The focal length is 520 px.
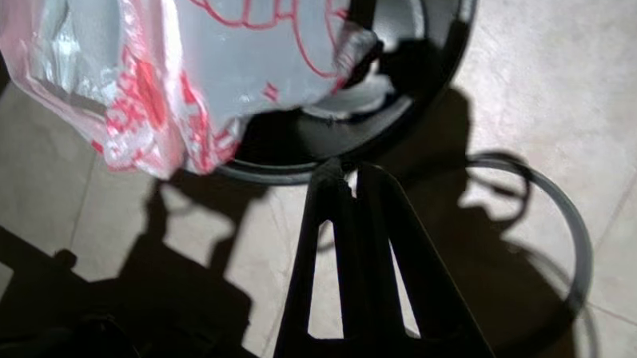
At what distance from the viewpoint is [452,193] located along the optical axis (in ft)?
1.957

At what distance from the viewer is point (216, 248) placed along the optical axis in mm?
668

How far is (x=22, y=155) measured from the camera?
0.700 m

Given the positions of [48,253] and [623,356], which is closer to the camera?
[623,356]

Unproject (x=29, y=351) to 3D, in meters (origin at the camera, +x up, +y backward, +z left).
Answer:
(-0.162, -0.475, 0.273)

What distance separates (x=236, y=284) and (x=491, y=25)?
435 millimetres

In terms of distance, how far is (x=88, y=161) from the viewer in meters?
0.685

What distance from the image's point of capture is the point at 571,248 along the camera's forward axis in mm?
579

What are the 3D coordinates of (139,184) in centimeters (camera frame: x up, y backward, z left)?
(-0.8, -67.8, 23.7)

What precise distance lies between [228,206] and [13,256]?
1.112 feet

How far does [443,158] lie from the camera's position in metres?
0.592

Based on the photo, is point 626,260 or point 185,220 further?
point 185,220

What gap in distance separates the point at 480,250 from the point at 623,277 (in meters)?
0.157

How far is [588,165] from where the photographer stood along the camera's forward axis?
1.846 ft

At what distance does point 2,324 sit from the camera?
75.0 centimetres

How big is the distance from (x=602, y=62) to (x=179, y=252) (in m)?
0.545
